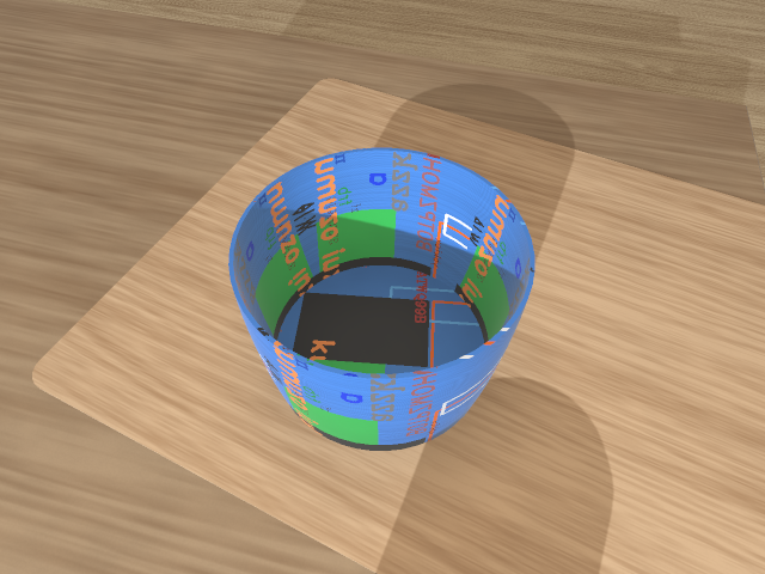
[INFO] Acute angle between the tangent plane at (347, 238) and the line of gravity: 7 deg
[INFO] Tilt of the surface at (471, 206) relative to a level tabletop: 88 deg
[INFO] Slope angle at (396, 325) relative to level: 0 deg
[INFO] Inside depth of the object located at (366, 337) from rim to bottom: 0.07 m
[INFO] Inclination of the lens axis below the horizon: 52 deg
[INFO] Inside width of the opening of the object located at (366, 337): 0.12 m
